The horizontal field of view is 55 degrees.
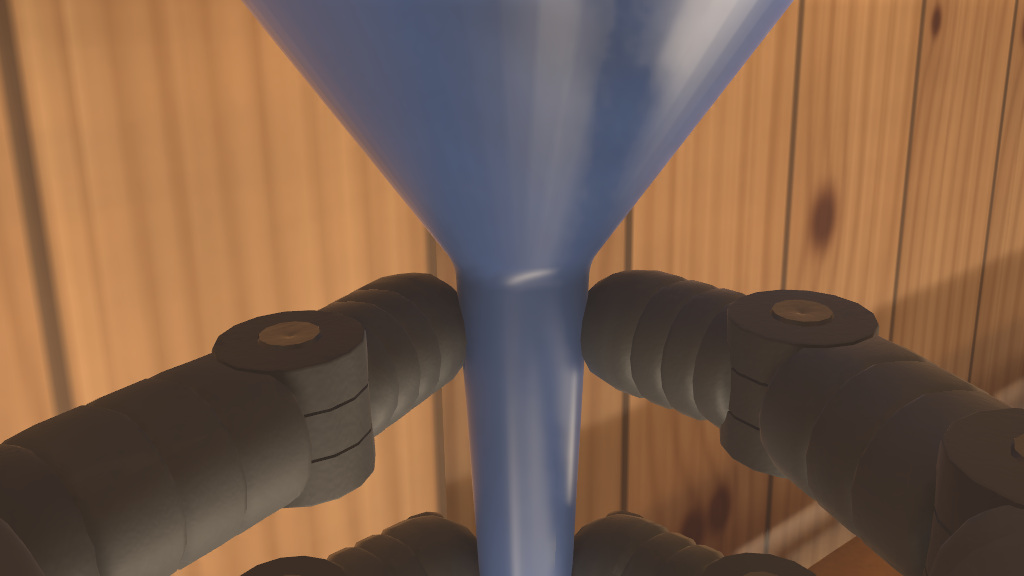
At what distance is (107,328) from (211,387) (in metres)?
0.139

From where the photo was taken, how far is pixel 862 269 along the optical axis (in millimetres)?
476

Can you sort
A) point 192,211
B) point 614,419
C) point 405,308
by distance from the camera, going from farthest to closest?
point 614,419 > point 192,211 > point 405,308

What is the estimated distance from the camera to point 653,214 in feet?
1.194

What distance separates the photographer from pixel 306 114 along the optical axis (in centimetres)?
24.0

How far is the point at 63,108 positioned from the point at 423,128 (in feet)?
0.443

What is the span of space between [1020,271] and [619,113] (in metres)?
0.592

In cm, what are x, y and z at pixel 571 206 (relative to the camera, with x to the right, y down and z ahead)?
(0.6, -0.9, 10.7)

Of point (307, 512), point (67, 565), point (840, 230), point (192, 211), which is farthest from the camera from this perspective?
point (840, 230)

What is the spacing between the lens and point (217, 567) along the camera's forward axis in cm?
25.0

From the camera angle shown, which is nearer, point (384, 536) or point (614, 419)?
point (384, 536)

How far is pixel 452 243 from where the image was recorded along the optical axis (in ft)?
0.377

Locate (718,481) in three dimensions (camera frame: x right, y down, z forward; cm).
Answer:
(9.1, 8.5, 43.0)

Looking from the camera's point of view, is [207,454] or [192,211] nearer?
[207,454]

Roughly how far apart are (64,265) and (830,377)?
0.171 m

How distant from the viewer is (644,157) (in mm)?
106

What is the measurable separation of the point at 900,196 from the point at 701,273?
15.5cm

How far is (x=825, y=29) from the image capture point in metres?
0.413

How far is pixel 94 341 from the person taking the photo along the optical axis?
0.217 meters

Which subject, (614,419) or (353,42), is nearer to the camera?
(353,42)

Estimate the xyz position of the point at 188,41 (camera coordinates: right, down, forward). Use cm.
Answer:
(-7.2, -5.5, 21.7)

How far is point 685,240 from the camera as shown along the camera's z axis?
1.246 ft

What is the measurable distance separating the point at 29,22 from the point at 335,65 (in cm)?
12.9
